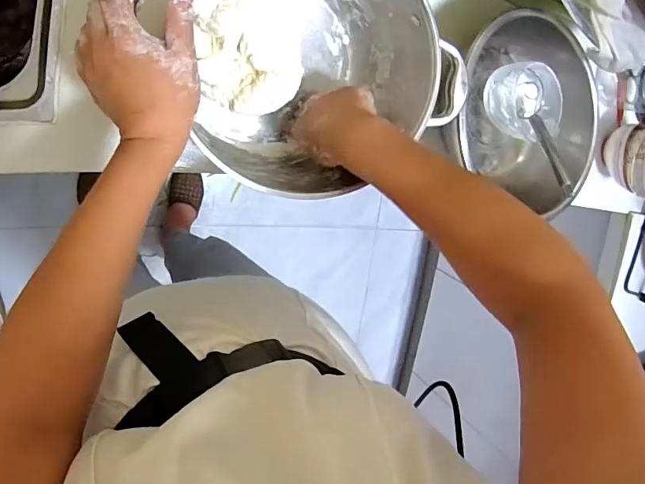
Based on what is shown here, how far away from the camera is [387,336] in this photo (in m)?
1.678

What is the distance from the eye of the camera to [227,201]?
131.5 centimetres

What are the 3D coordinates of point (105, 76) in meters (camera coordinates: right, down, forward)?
(-0.150, -0.121, 0.306)

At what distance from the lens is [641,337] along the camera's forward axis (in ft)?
3.248

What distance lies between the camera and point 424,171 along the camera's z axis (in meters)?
0.354

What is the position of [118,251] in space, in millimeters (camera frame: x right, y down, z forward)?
(-135, 5, 301)

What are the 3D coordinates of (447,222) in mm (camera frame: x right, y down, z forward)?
(90, -15, 340)

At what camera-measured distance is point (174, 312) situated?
1.242ft

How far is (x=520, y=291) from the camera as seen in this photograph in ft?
0.977

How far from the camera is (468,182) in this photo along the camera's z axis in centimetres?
34.1

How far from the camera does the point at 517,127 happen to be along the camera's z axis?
0.613 m

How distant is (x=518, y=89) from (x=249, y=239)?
3.082 feet

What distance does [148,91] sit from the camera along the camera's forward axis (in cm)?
30.7
